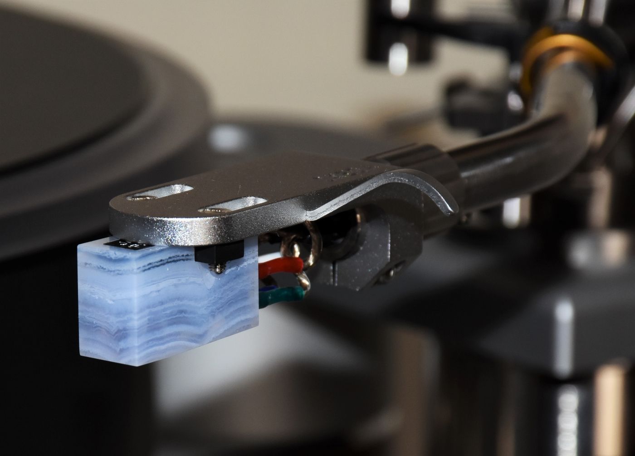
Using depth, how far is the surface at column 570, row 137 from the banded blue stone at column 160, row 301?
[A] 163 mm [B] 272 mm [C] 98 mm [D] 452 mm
[C]
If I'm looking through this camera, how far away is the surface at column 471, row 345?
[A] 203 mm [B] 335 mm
[B]
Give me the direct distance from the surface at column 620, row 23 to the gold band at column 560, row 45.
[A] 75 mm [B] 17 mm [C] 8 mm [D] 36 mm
[D]
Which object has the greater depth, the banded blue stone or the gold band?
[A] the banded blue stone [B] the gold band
[B]
